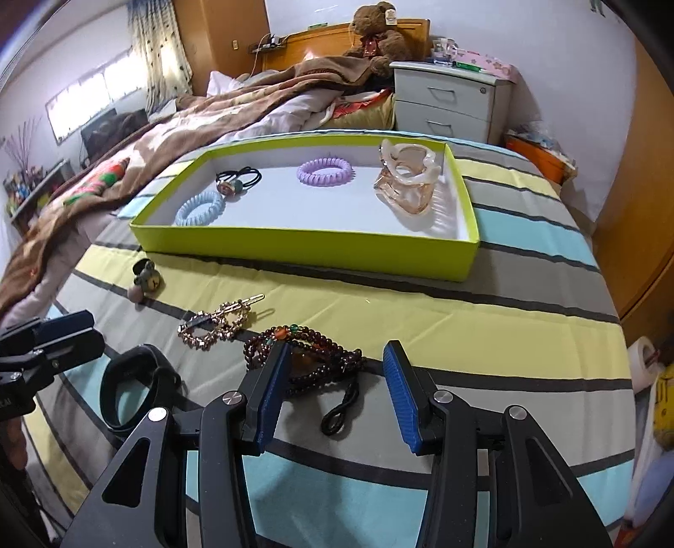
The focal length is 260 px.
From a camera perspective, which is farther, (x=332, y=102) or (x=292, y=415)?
(x=332, y=102)

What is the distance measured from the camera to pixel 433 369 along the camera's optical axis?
0.116 m

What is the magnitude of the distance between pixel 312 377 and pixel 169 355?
9.5 centimetres

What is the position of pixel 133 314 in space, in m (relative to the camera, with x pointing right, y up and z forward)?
(-0.158, -0.025, 0.157)

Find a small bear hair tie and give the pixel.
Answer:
(145, 280)

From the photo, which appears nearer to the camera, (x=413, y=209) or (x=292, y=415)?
(x=292, y=415)

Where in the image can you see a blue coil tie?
(200, 209)

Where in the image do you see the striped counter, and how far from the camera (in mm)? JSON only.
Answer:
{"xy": [527, 321], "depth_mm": 123}

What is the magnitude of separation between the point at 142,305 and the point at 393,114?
1050 millimetres

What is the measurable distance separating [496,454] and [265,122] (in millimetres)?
746

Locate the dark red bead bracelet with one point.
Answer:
[308,354]

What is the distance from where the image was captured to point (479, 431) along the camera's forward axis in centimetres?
6.2

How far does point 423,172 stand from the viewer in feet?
0.512

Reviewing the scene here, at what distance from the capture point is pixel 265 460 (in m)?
0.096

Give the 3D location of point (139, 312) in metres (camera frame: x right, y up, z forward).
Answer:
(-0.151, -0.023, 0.158)

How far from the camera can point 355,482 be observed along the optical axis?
87 mm

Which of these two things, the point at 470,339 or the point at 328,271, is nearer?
the point at 470,339

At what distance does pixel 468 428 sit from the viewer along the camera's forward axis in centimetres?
6.0

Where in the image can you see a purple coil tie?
(324,171)

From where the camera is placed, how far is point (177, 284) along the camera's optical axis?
0.171 metres

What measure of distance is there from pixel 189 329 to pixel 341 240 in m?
0.108

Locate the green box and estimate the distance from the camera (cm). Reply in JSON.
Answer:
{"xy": [303, 249], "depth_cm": 15.2}

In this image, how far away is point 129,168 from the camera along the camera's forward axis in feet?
1.841
